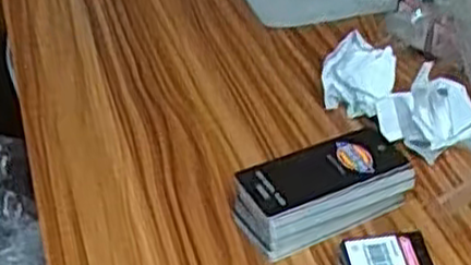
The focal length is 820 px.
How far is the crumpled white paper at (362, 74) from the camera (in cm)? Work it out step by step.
Endpoints: (354, 30), (354, 118)
Real size ≈ 6.9 cm
Size in the image = 118 - 30 = 88 px
Depth = focal length × real size / size in the image = 820 × 6.9 / 88 = 64.3 cm
